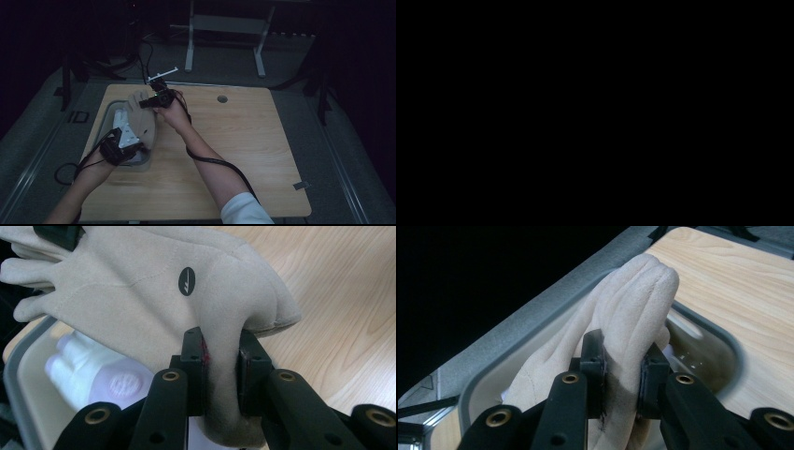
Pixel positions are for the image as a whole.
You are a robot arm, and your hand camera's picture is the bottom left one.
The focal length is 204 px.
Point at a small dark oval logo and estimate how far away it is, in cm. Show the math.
Location: (186, 281)
Edge pixels: (186, 267), (186, 295)
Apparent size = 295 - 267 = 28 px
True size ≈ 1.6 cm
Depth = focal length * true size / apparent size = 204 * 1.6 / 28 = 11.7 cm
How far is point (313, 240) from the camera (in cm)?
28.3
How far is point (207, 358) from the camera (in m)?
0.09
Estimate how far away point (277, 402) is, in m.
0.06
